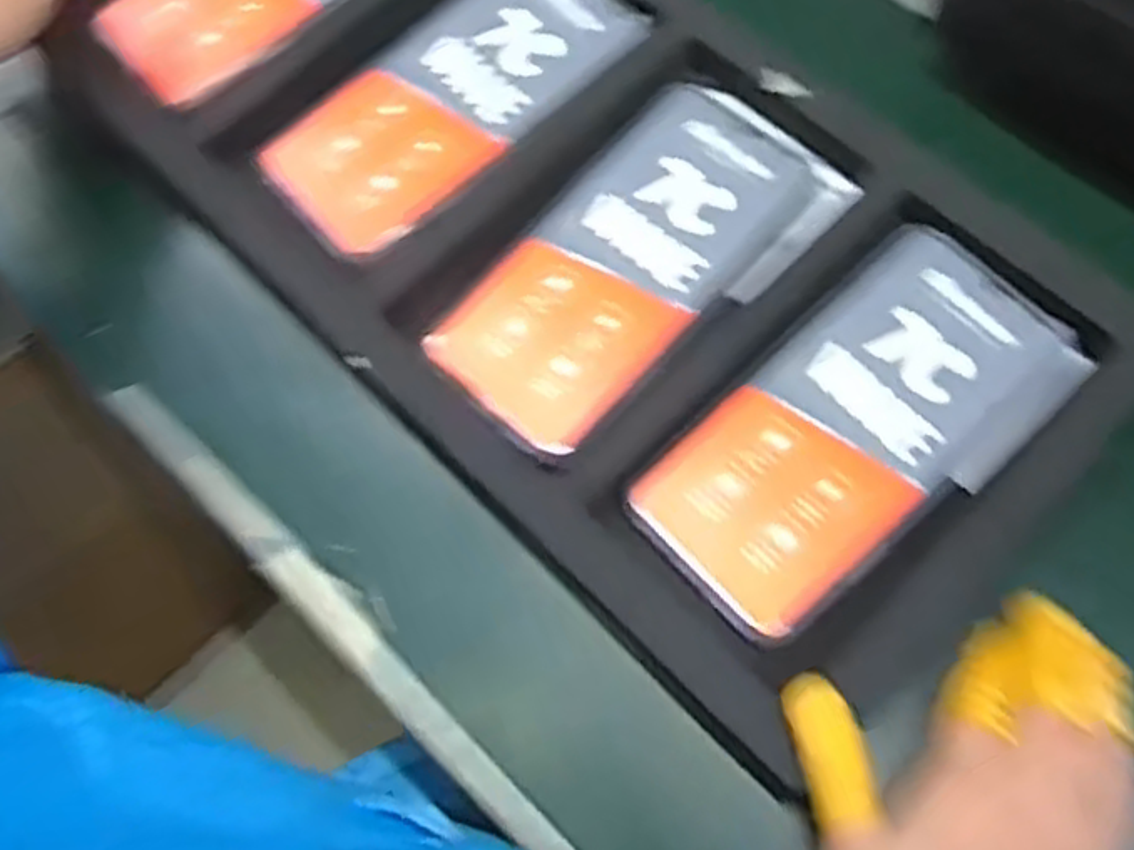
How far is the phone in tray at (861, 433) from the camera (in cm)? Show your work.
Edge pixels: (700, 590), (1018, 291)
Physical size: about 16.1 cm
Apparent size = sqrt((1018 - 700)^2 + (590 - 291)^2) = 436 px
Focal length: about 1120 px
Distance from the camera = focal length * physical size / apparent size = 1120 * 16.1 / 436 = 41.4 cm
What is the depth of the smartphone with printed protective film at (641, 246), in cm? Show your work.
Edge pixels: (777, 127), (489, 415)
Physical size: about 16.3 cm
Apparent size = sqrt((777 - 489)^2 + (415 - 127)^2) = 407 px
Distance from the camera = focal length * physical size / apparent size = 1120 * 16.3 / 407 = 44.9 cm
